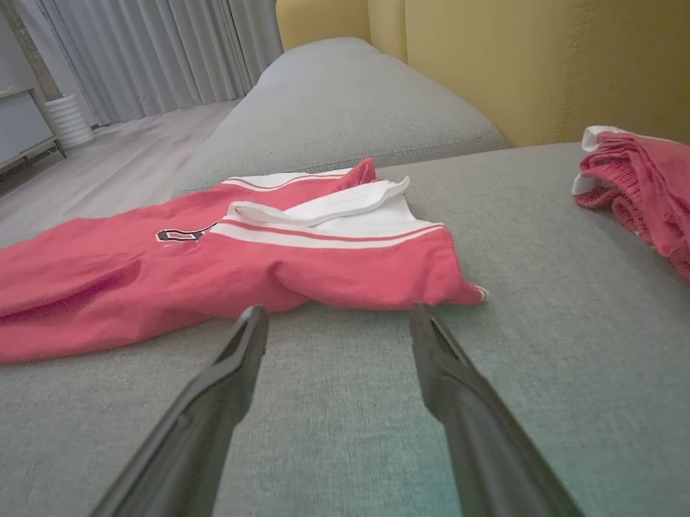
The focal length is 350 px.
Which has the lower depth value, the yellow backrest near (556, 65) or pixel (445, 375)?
Pixel (445, 375) is closer to the camera.

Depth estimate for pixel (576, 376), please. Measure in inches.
Pixel (576, 376) sits about 5.7 inches away.

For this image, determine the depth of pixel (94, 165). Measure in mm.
Its depth is about 2220 millimeters.

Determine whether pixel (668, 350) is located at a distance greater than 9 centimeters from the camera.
Yes.

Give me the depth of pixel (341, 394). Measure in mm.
That's 150 millimeters.

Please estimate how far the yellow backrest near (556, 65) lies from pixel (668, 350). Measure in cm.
They're about 46.1 centimeters apart.

